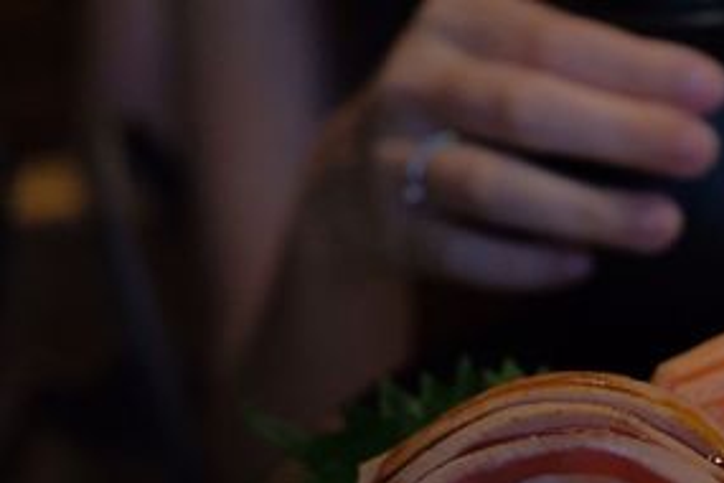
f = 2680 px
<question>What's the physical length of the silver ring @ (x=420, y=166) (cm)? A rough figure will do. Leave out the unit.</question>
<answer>2</answer>
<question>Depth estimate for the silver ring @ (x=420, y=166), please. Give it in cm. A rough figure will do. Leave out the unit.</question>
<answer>59</answer>
